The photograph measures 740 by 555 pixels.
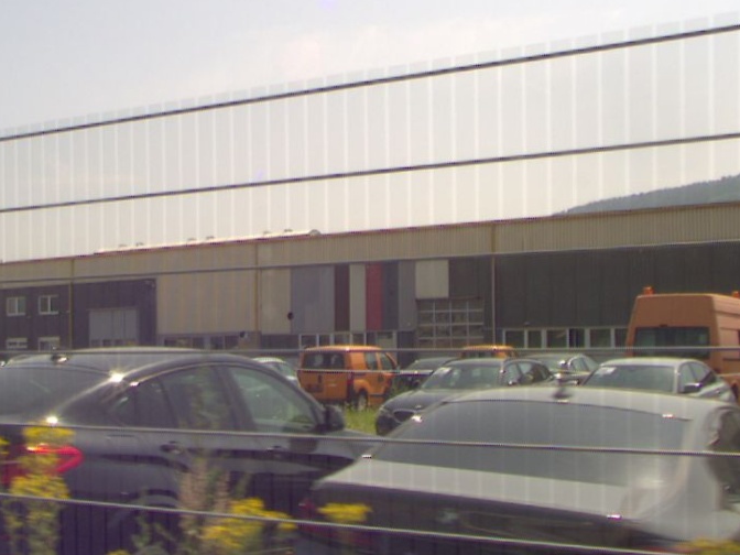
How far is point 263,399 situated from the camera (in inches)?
108

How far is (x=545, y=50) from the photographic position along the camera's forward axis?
2387 millimetres

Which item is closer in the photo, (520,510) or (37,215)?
(37,215)

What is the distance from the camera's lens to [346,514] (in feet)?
14.6

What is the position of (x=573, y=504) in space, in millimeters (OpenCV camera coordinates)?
(716, 796, 4060)

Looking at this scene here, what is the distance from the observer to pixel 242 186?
2659mm

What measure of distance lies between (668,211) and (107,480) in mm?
56806

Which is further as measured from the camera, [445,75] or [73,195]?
[73,195]

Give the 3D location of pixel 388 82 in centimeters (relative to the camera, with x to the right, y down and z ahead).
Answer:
(3, -42, 252)

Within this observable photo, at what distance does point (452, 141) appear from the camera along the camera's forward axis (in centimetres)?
244

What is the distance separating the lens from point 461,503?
164 inches

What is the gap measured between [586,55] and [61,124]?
4.88 ft

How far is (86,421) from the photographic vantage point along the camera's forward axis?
2.81 meters

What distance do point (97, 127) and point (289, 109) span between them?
549 millimetres

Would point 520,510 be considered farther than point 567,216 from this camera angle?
No

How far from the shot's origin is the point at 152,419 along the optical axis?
2.78 m

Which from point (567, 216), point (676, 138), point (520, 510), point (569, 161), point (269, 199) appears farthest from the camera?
point (567, 216)

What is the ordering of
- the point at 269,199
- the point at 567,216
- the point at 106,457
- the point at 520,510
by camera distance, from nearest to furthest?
the point at 269,199 → the point at 106,457 → the point at 520,510 → the point at 567,216

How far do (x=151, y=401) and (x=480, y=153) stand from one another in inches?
41.3

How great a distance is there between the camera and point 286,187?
103 inches

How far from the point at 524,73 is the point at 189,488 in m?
2.61

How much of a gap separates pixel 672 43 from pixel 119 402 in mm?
1549

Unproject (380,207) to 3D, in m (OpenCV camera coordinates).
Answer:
(0.01, -0.15, 2.45)
